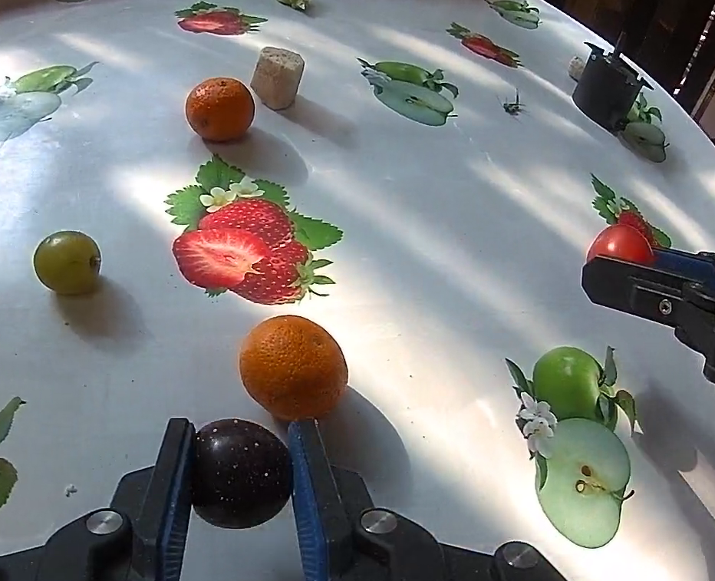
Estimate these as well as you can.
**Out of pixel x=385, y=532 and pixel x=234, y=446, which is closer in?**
That would be pixel x=385, y=532.

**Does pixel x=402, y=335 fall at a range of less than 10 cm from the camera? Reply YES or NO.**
NO

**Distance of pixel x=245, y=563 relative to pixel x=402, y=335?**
It's about 10.6 cm.

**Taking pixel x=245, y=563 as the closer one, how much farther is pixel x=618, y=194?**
Pixel x=618, y=194 sits 19.0 cm further back.

